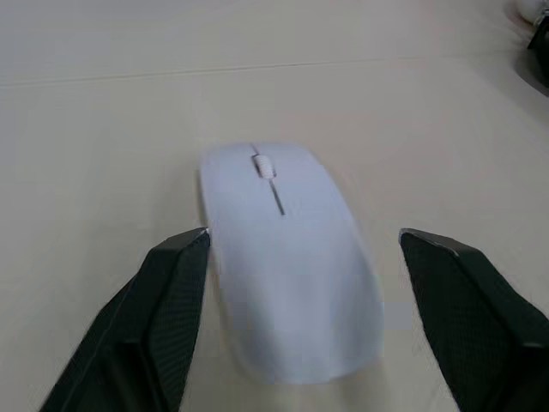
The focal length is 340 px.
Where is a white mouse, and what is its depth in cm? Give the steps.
Position in the image: (298, 282)
Edges: (219, 276), (362, 244)
Size in the image = √((362 − 219)² + (276 − 244)²) = 147 px
Actual size ≈ 5.3 cm
Distance = focal length × actual size / size in the image = 340 × 5.3 / 147 = 12.3 cm
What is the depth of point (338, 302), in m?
0.11
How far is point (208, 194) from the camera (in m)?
0.14
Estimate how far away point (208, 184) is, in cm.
14.0
